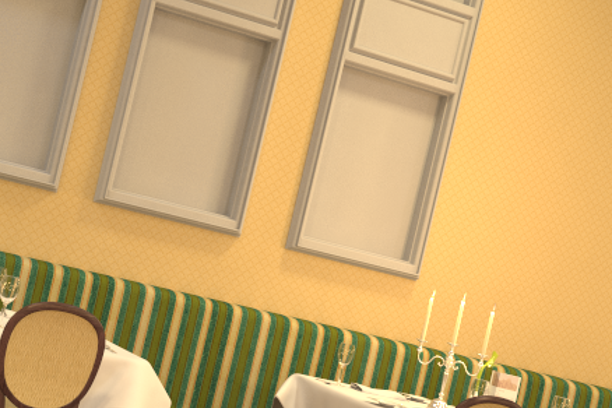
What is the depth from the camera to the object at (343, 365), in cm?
670.3
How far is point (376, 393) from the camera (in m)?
6.707
